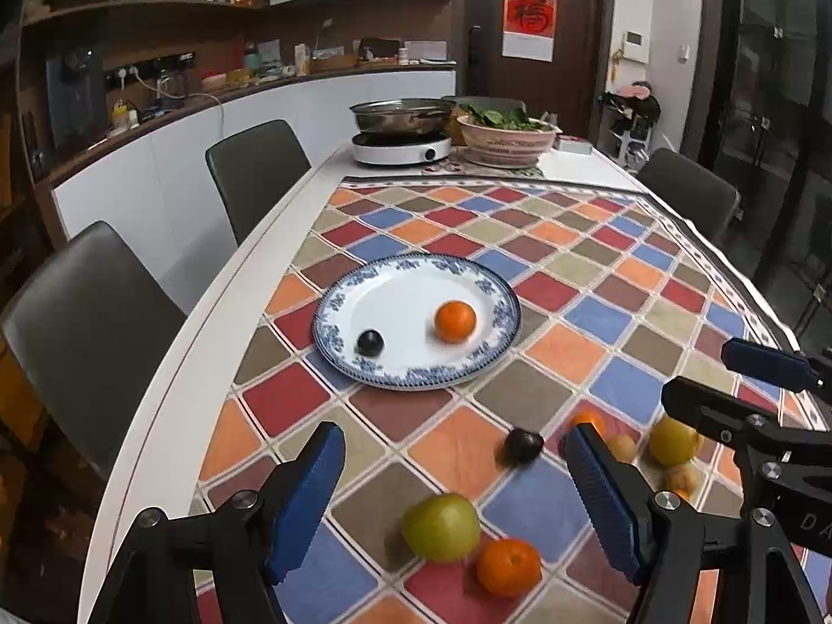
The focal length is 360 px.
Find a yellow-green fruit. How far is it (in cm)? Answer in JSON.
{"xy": [673, 441], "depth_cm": 23.5}
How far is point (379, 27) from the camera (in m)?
1.506
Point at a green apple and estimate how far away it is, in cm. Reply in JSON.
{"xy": [440, 527], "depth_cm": 18.5}
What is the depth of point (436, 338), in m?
0.359
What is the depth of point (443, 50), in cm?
161.0
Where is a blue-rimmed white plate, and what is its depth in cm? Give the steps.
Position in the image: (341, 310)
Endpoints: (312, 321), (521, 321)
Size in the image = 521 - 312 = 209 px
Actual size ≈ 21.4 cm
Distance from the camera = focal length · actual size / size in the image = 360 · 21.4 / 209 = 36.9 cm
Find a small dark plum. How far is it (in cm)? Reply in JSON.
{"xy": [369, 342], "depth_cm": 32.5}
